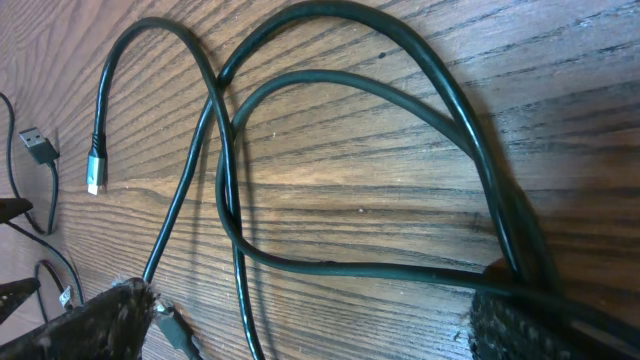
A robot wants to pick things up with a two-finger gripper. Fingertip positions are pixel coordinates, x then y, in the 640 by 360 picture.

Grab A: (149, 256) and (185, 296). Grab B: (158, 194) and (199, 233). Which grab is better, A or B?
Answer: B

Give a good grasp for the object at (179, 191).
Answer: [[162, 186], [198, 228]]

